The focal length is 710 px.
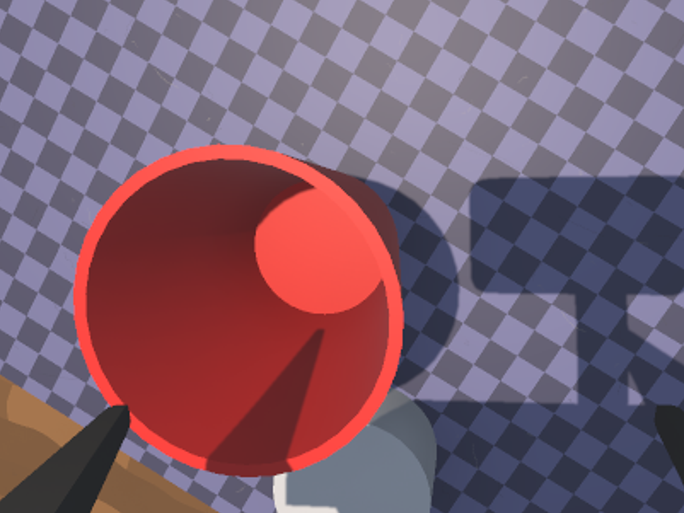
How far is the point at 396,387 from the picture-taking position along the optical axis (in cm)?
24.9

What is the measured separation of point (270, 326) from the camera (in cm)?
22.8

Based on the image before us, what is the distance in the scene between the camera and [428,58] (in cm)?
22.6

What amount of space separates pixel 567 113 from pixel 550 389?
0.303ft

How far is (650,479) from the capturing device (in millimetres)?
238

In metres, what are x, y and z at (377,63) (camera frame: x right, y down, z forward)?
(0.012, -0.063, 0.229)

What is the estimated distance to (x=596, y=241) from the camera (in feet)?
0.743

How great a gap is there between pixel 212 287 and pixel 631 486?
15.6cm

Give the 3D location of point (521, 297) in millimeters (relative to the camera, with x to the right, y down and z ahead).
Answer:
(60, 14, 234)

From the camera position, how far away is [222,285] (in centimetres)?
22.1

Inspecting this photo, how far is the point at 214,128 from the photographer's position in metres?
0.244

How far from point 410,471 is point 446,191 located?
9.0 centimetres

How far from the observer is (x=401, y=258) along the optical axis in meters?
0.240
